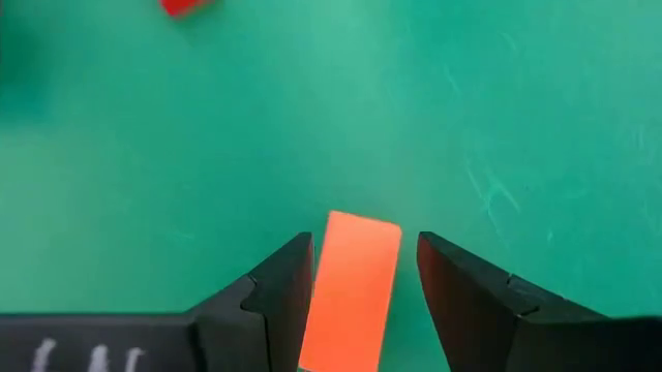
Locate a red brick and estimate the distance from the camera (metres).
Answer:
[352, 278], 0.133 metres

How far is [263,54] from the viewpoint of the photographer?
0.174 m

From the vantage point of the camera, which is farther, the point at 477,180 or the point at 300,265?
the point at 477,180

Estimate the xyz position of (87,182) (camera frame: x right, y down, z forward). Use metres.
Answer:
(-0.123, -0.003, 0.165)

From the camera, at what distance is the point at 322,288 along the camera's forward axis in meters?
0.133

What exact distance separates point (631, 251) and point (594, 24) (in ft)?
0.375

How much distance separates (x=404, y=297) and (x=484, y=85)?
0.110 m

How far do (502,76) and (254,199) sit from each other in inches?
5.38

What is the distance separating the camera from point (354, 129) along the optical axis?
0.164 metres

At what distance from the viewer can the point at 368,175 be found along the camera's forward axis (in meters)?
0.159

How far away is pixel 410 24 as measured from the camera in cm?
17.4

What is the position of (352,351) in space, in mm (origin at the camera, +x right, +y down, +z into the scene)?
(7, 65, 132)

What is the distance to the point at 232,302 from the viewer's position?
0.061m

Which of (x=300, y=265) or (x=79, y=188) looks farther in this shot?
(x=79, y=188)

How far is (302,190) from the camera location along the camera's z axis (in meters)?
0.159

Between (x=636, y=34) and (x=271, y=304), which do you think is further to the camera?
(x=636, y=34)

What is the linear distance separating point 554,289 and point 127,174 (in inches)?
8.15

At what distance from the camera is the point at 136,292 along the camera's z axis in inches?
6.02
